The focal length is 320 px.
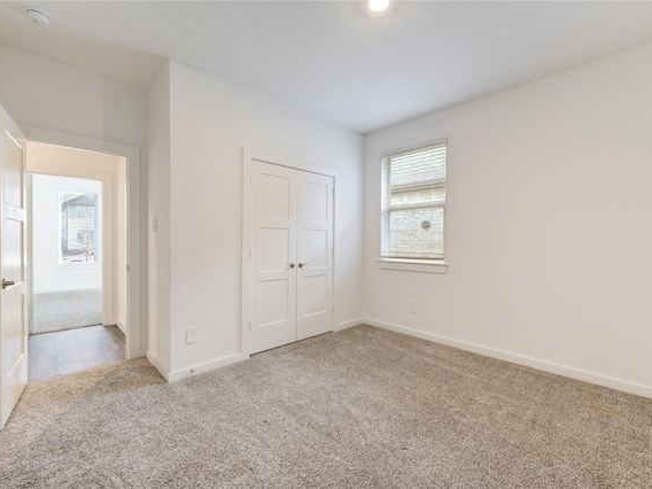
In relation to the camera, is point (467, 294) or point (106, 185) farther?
point (106, 185)

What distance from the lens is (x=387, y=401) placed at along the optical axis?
235cm

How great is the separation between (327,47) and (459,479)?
292 centimetres

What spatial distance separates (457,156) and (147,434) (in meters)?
3.66

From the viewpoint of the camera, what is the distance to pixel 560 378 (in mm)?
2756

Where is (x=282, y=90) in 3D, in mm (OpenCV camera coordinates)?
(-434, -1551, 3186)

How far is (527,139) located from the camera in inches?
118

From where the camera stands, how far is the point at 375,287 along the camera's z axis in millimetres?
4327

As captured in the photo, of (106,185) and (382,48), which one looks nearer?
(382,48)

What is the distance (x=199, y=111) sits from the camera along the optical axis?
2831 mm

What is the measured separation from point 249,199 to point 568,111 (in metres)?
2.99

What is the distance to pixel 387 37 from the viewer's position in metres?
2.34

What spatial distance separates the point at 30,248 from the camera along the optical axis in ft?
12.9

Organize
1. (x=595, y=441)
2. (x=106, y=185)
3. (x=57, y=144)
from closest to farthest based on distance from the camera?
(x=595, y=441)
(x=57, y=144)
(x=106, y=185)

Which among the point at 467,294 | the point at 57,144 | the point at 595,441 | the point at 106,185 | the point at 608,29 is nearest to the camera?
the point at 595,441

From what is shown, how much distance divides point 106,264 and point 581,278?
541cm

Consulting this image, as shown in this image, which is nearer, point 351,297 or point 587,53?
point 587,53

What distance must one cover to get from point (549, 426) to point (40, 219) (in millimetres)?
9383

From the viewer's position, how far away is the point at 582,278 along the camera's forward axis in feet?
8.92

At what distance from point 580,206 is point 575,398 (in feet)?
5.10

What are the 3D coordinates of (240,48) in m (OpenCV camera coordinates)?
(-0.68, -1.55, 2.51)

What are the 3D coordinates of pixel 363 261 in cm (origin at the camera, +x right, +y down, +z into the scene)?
(52, 24, 448)

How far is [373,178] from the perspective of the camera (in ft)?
14.3
